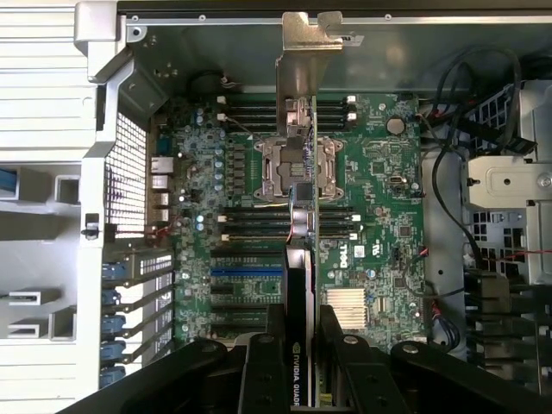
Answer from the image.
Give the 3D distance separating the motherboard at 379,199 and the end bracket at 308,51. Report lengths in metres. 0.275 m
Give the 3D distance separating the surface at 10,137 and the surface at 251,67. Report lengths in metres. 0.317 m
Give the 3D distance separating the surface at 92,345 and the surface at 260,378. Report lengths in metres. 0.199 m
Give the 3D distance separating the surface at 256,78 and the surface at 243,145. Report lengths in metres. 0.075 m
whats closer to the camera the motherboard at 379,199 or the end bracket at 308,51 the end bracket
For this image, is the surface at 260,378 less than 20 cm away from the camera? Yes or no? yes
